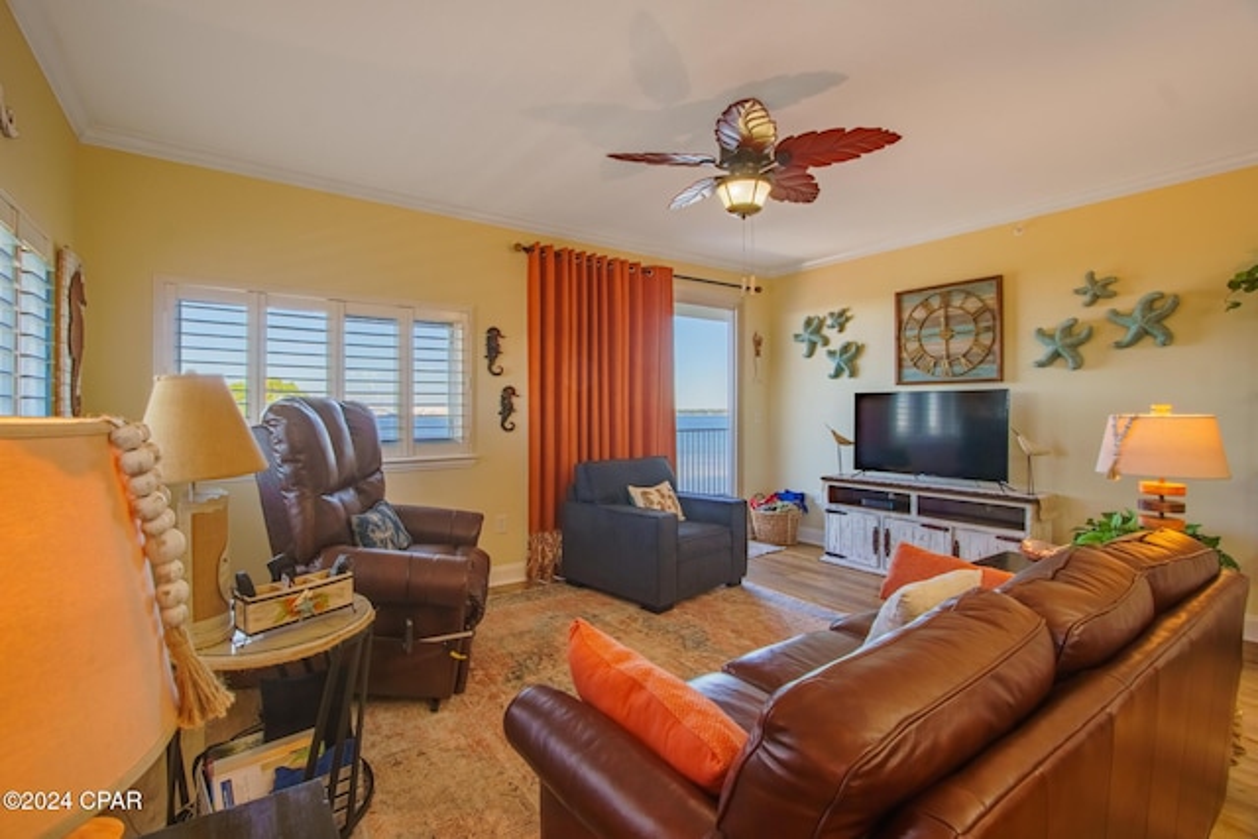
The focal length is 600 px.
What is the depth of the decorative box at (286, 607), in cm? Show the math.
Edge pixels: (234, 618), (353, 580)
Actual size ~ 37.1 cm
Apparent size = sqrt((353 - 234)**2 + (618 - 580)**2) = 125 px
Depth = focal length * actual size / apparent size = 600 * 37.1 / 125 = 178.1 cm
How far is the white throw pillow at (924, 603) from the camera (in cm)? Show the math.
Edge pixels: (866, 636), (981, 575)
Actual size ~ 34.7 cm
Apparent size = sqrt((981 - 866)**2 + (636 - 575)**2) = 130 px
Depth = focal length * actual size / apparent size = 600 * 34.7 / 130 = 160.2 cm
